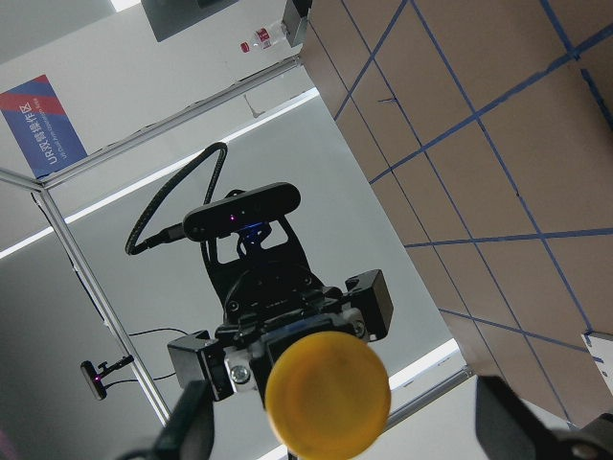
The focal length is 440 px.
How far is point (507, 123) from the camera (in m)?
0.709
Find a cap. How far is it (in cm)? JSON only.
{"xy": [328, 393], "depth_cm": 16.9}
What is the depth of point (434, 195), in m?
1.091
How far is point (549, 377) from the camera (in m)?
1.026
